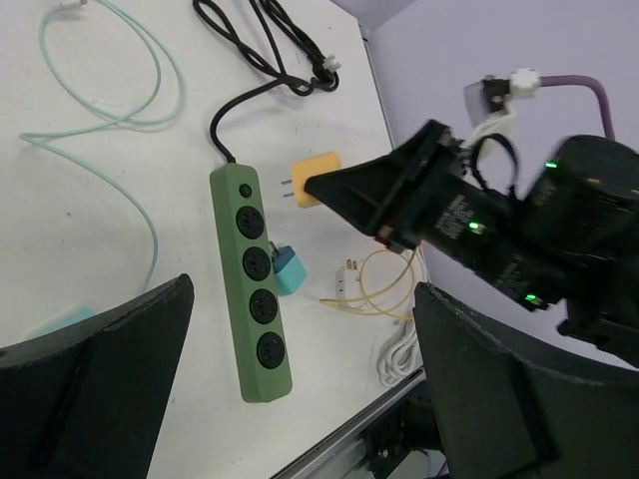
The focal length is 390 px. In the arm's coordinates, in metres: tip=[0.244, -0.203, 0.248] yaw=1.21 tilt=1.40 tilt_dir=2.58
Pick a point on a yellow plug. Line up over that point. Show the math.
Yellow plug: pixel (324, 164)
Spot straight below the gripper: (75, 349)
Gap right in the picture ≈ 0.108 m
Gap up in the picture ≈ 0.156 m
Picture right, in the arm's axes = (cos(yaw), sin(yaw)) = (cos(1.21), sin(1.21)) = (0.353, 0.936)
Picture up, in the arm's axes = (-sin(yaw), cos(yaw)) = (-0.936, 0.353)
Move = gap right × picture right + gap up × picture up = 0.108 × (0.353, 0.936) + 0.156 × (-0.936, 0.353) = (-0.108, 0.156) m
New position = tip + move = (0.244, -0.203) + (-0.108, 0.156) = (0.136, -0.047) m
Length of the move = √((-0.108)² + 0.156²) = 0.190 m
Lined up to begin with (within 0.02 m)? 0.190 ≥ 0.02, so no
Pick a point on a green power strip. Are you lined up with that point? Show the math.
Green power strip: pixel (245, 248)
Spot straight below the gripper: (75, 349)
Gap right in the picture ≈ 0.123 m
Gap up in the picture ≈ 0.115 m
Picture right, in the arm's axes = (cos(yaw), sin(yaw)) = (cos(1.21), sin(1.21)) = (0.353, 0.936)
Picture up, in the arm's axes = (-sin(yaw), cos(yaw)) = (-0.936, 0.353)
Move = gap right × picture right + gap up × picture up = 0.123 × (0.353, 0.936) + 0.115 × (-0.936, 0.353) = (-0.064, 0.156) m
New position = tip + move = (0.244, -0.203) + (-0.064, 0.156) = (0.180, -0.047) m
Length of the move = √((-0.064)² + 0.156²) = 0.169 m
Lined up (within 0.02 m)? 0.169 ≥ 0.02, so no
